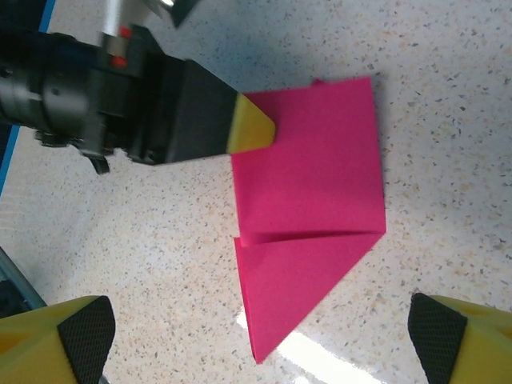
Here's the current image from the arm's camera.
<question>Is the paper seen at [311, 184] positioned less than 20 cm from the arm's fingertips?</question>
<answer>yes</answer>
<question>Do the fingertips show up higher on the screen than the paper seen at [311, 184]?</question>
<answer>no</answer>
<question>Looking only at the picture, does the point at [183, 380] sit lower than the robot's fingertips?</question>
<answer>yes</answer>
